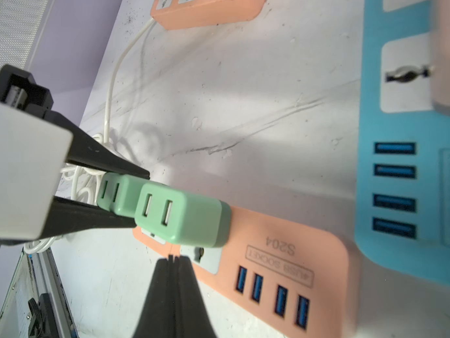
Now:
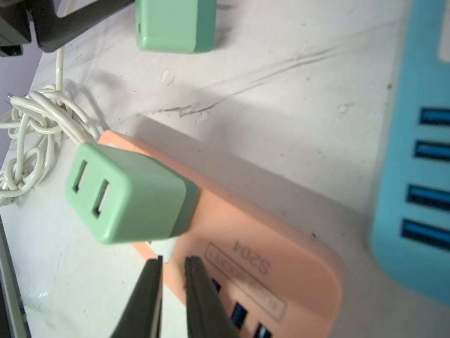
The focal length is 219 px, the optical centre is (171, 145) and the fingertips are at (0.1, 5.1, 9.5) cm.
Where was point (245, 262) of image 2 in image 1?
[277, 251]
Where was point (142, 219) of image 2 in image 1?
[195, 226]
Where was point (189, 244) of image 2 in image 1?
[232, 250]
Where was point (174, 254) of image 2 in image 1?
[222, 261]
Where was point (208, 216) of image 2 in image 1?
[242, 226]
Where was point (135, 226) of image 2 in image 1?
[190, 235]
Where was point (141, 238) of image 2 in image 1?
[196, 241]
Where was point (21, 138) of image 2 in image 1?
[75, 179]
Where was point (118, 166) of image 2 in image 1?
[175, 189]
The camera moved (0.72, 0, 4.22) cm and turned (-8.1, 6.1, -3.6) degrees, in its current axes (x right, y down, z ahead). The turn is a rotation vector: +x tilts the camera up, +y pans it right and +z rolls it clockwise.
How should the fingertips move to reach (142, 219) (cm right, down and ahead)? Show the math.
Match in image 1: (195, 226)
Lens distortion: small
With the camera's turn undone = (195, 226) rotated by (8.1, -6.1, 3.6) degrees = (167, 193)
Shift in y = 193 - 219 = -26 px
Pixels from centre = 193 - 145 = 48 px
Depth = (focal length · move down - pixels from centre · move ahead) / shift = (219 · 0 - 48 · 4.22) / (-26) = (0 - 202.56) / (-26) = -202.56 / (-26) = 7.8 cm
Right of the camera = (x - centre x) · depth / focal length = (142 - 171) · 7.8 / 219 = -1.0 cm
Down from the camera = (y - centre y) · depth / focal length = (219 - 145) · 7.8 / 219 = 2.6 cm
Offset = (right, down, depth) - fingertips = (-1.0, 2.6, 7.8) - (0.1, 5.1, 9.5) = (-1.1, -2.5, -1.7) cm
Between the fingers? no
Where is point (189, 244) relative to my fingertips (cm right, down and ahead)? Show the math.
Match in image 1: (232, 250)
Lens distortion: small
With the camera's turn undone = (232, 250) rotated by (8.1, -6.1, 3.6) degrees = (200, 215)
Shift in y = 215 - 244 = -29 px
Pixels from centre = 215 - 145 = 70 px
Depth = (focal length · move down - pixels from centre · move ahead) / shift = (219 · 0 - 70 · 4.22) / (-29) = (0 - 295.4) / (-29) = -295.4 / (-29) = 10.2 cm
Right of the camera ≈ 0.9 cm
Down from the camera ≈ 4.3 cm
Offset = (right, down, depth) - fingertips = (0.9, 4.3, 10.2) - (0.1, 5.1, 9.5) = (0.8, -0.8, 0.7) cm
Between the fingers? maybe
